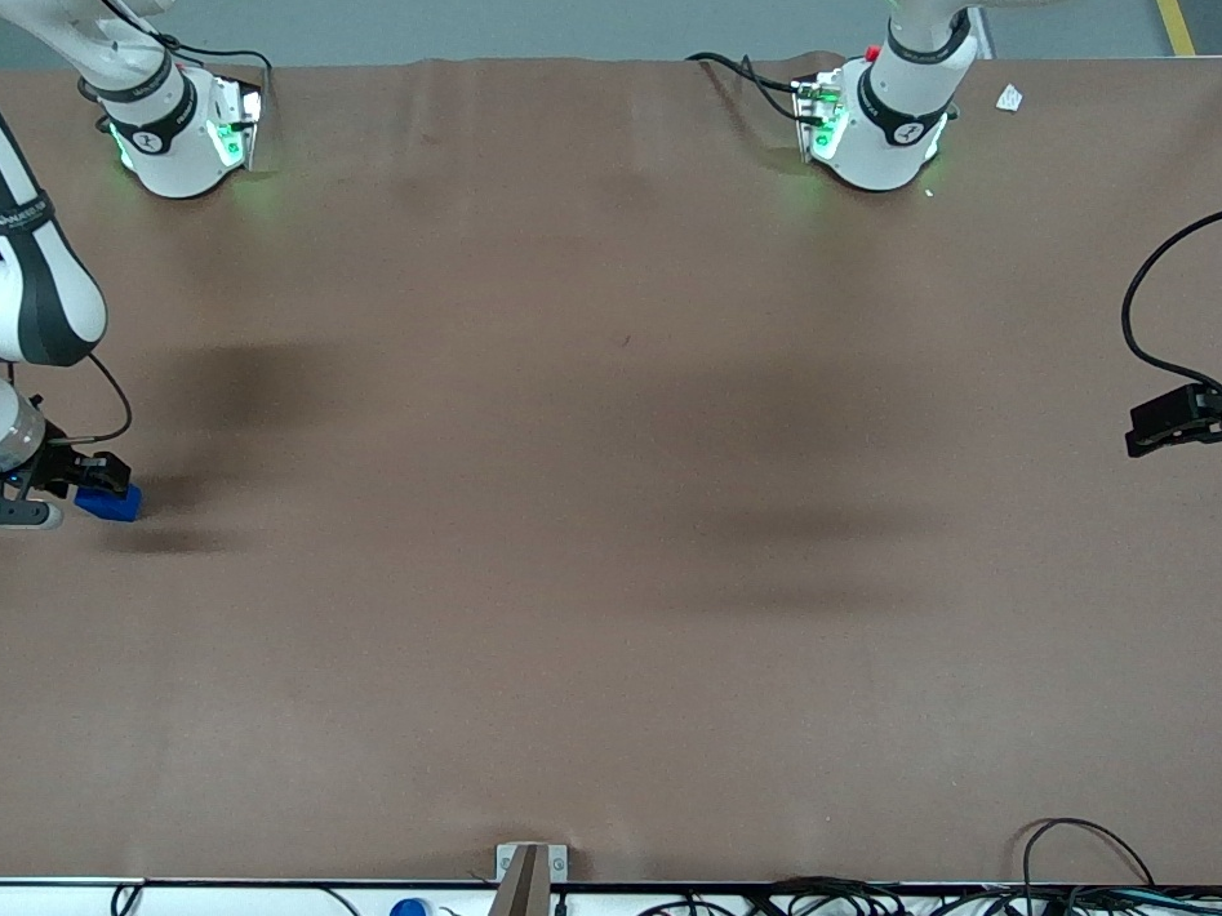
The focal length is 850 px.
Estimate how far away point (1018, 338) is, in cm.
118.8
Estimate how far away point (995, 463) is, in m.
1.122
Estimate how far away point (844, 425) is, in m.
1.139
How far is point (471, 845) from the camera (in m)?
0.969
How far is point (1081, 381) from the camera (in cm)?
115.8
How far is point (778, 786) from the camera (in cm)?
98.7
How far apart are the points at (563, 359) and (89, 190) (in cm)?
77.5
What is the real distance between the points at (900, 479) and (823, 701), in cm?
31.1
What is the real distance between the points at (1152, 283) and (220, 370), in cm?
133.2
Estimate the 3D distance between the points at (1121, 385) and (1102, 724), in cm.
46.3
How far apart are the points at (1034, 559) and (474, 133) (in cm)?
98.8
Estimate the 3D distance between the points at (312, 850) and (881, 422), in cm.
89.1
